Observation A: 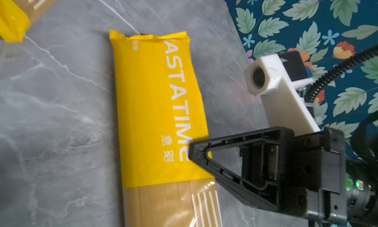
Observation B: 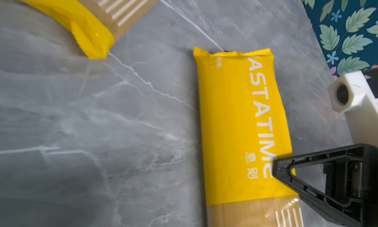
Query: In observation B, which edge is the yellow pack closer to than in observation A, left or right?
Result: right
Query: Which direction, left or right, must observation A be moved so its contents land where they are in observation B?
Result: right
